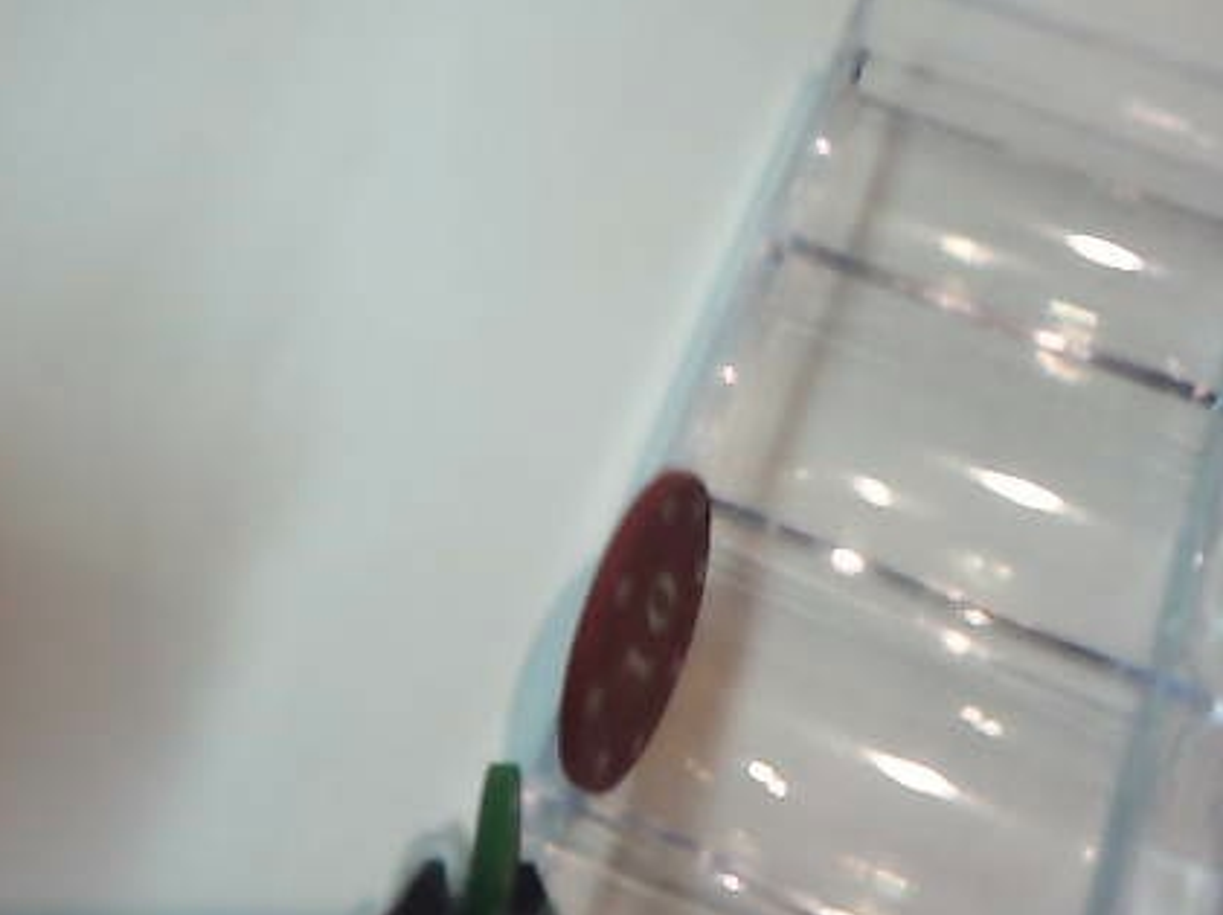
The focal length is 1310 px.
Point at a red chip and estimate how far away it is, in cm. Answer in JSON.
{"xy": [649, 582], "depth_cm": 15.0}
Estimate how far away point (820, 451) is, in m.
0.184
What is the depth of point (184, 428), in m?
0.184
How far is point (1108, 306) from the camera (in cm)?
19.5
